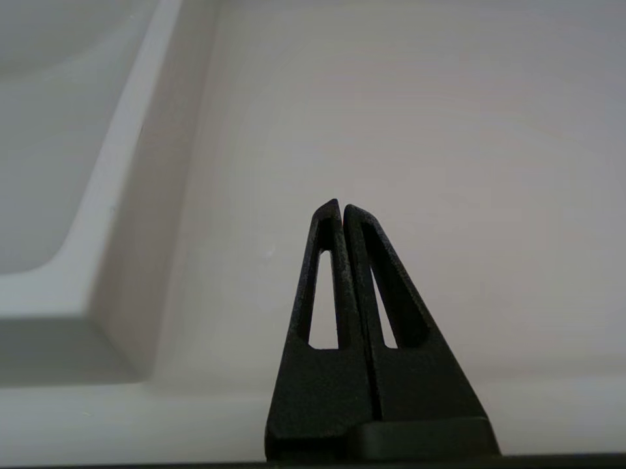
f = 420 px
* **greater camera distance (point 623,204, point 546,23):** Point 546,23.
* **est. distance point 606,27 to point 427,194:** 27 centimetres.
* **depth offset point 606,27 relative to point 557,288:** 15 centimetres.
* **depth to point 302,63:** 34 centimetres.
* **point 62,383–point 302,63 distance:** 28 centimetres.
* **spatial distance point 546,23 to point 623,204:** 21 centimetres.
